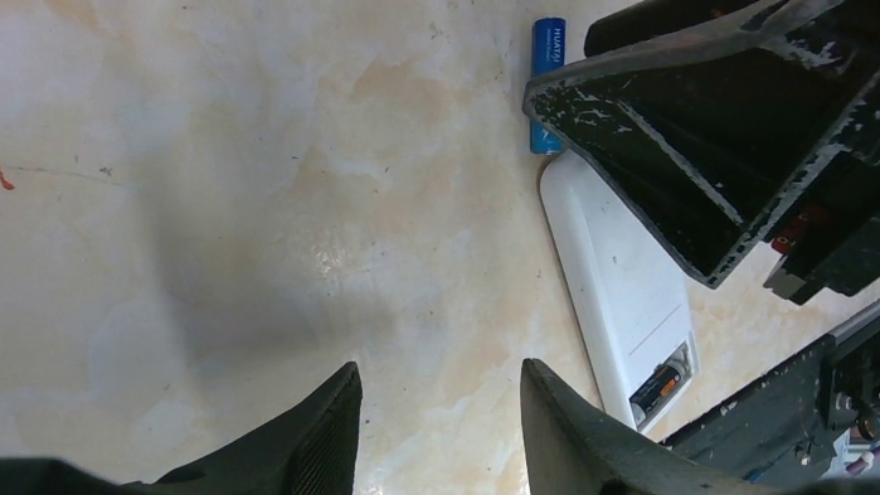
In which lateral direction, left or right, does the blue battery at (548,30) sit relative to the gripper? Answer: Right, judging by the image.
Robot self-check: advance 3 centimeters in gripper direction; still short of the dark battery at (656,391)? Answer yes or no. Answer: Yes.
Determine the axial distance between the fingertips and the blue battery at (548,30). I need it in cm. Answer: 9.9 centimeters in the pointing direction.
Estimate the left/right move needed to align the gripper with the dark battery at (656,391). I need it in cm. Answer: 9.6 centimeters right.
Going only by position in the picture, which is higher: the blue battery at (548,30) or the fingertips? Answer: The blue battery at (548,30) is higher in the picture.
